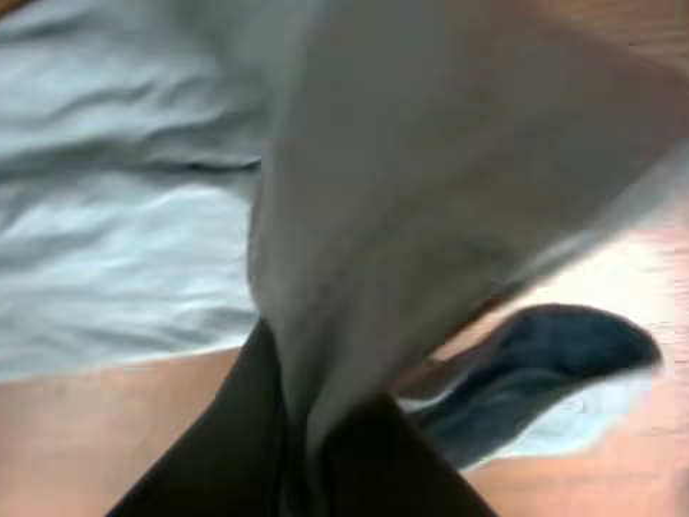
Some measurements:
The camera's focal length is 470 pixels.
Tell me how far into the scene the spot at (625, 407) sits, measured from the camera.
About 27.8 cm from the camera.
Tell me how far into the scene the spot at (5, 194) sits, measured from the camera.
About 22.8 cm from the camera.
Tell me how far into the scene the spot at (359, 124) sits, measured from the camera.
About 23.1 cm from the camera.
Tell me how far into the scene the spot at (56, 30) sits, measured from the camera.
About 18.9 cm from the camera.
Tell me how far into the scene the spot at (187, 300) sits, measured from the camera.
About 25.7 cm from the camera.
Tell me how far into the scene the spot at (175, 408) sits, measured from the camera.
About 30.1 cm from the camera.
